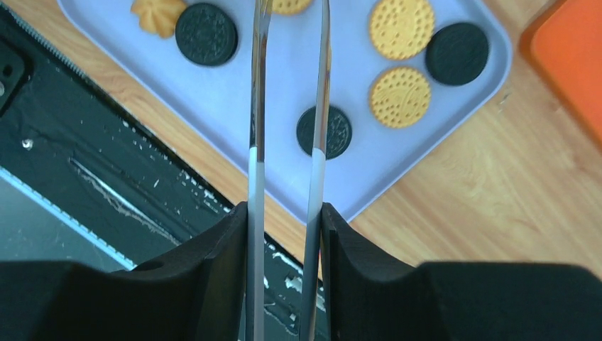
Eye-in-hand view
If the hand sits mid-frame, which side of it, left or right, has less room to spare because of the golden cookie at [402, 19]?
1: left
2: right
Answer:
2
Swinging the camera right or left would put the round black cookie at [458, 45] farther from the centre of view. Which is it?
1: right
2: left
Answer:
2
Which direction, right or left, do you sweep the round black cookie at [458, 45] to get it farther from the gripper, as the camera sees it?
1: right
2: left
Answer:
1
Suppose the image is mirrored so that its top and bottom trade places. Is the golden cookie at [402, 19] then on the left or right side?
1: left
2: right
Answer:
2
